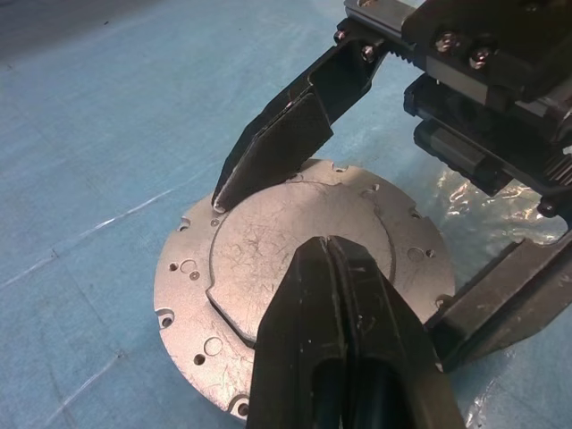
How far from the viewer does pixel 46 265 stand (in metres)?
0.166

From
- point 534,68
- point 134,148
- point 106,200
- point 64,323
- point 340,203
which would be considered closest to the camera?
point 534,68

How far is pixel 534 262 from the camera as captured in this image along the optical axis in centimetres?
8.3

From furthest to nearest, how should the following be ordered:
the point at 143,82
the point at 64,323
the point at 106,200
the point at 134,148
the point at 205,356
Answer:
the point at 143,82 > the point at 134,148 > the point at 106,200 > the point at 64,323 > the point at 205,356

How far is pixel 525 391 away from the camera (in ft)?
0.389

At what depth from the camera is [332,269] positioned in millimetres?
81

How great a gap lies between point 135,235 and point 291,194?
0.093 meters

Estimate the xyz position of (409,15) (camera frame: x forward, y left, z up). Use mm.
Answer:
(92, -32, 53)

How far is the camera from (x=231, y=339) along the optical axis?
0.328 feet

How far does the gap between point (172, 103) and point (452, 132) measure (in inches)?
7.60

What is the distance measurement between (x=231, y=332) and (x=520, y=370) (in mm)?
103

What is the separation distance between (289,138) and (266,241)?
37 mm

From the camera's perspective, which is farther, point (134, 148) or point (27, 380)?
point (134, 148)

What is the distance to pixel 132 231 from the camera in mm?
175

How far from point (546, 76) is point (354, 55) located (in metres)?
0.060

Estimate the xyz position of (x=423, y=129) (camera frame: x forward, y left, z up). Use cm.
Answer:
(11.9, -4.6, 2.9)

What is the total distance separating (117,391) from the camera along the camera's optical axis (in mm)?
128

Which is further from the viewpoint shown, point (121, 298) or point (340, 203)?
point (121, 298)

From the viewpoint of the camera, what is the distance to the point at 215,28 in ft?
1.014

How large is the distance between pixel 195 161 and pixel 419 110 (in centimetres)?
12.9

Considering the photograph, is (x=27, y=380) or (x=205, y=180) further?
(x=205, y=180)

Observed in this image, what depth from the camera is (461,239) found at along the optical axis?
6.19 inches

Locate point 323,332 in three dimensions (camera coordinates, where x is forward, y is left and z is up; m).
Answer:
(0.060, -0.006, -0.020)
